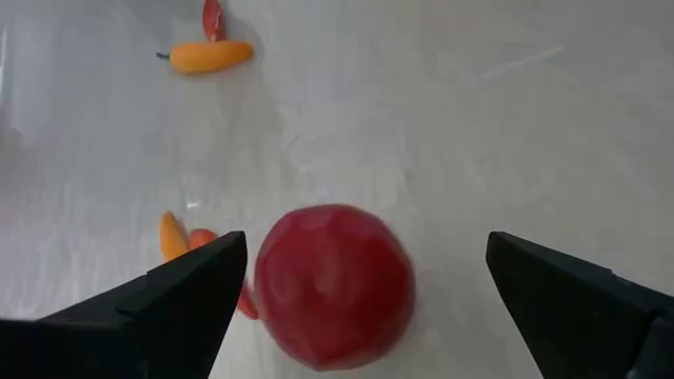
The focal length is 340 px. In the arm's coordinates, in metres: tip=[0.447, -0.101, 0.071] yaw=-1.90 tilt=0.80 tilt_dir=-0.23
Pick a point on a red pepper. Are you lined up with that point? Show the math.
Red pepper: pixel (214, 20)
Spot straight below the gripper: (374, 288)
Gap right in the image: about -0.104 m
Gap up in the image: about 0.183 m
Image right, in the arm's axes = (cos(yaw), sin(yaw)) = (cos(-1.90), sin(-1.90)) = (-0.323, -0.946)
Image up, in the arm's axes = (-sin(yaw), cos(yaw)) = (0.946, -0.323)
Move = gap right * image right + gap up * image up = -0.104 * (-0.323, -0.946) + 0.183 * (0.946, -0.323) = (0.207, 0.039) m
Target = tip + move = (0.447, -0.101) + (0.207, 0.039) = (0.654, -0.062) m
Distance to move = sqrt(0.207^2 + 0.039^2) = 0.211 m
Lined up (within 0.02 m)? 0.211 >= 0.02, so no
